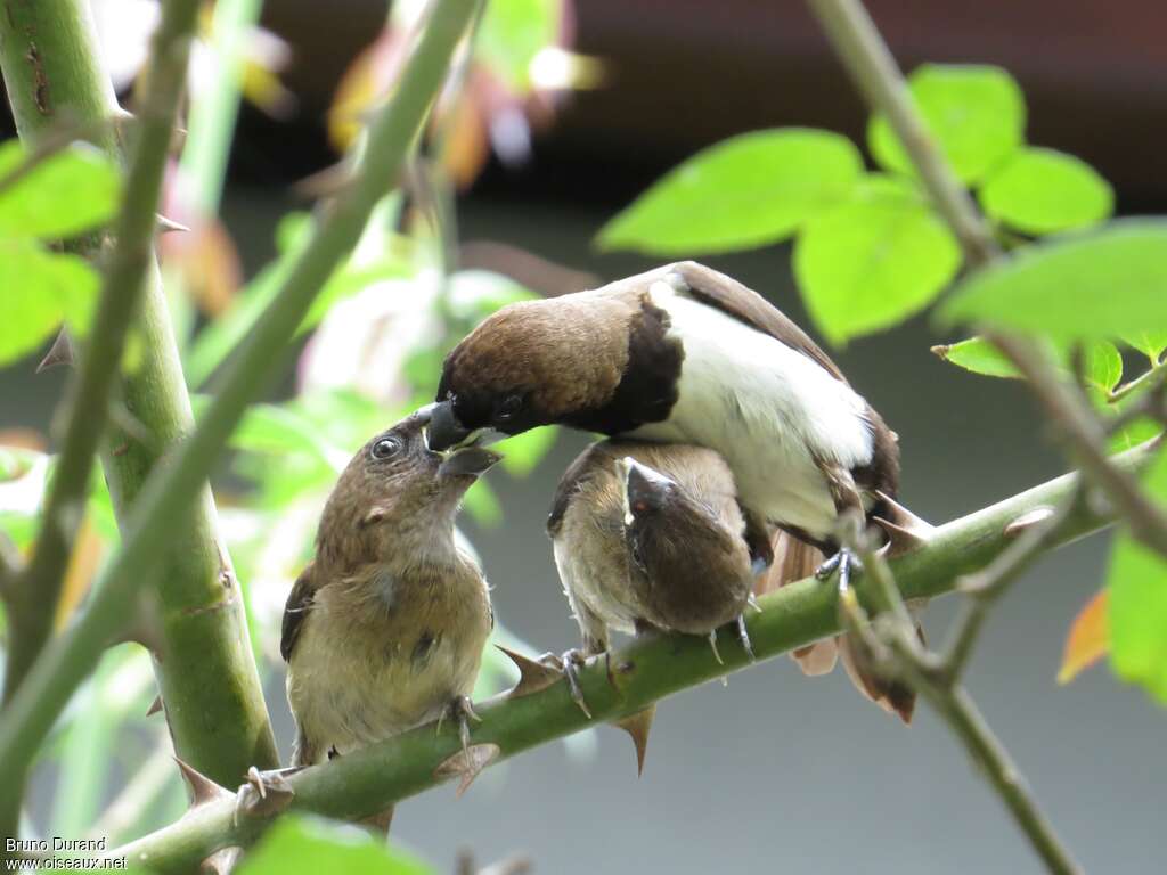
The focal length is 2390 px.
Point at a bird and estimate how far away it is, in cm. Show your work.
Pixel: (691, 398)
Opposite edges: (488, 318), (894, 492)
Size in the image = sqrt((894 - 488)^2 + (492 - 318)^2) = 442 px
Real size ≈ 7.1 cm
Distance from the camera = focal length * real size / size in the image = 2390 * 7.1 / 442 = 38.4 cm
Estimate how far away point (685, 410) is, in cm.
38.1
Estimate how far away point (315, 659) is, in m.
0.359
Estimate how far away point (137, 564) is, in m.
0.194
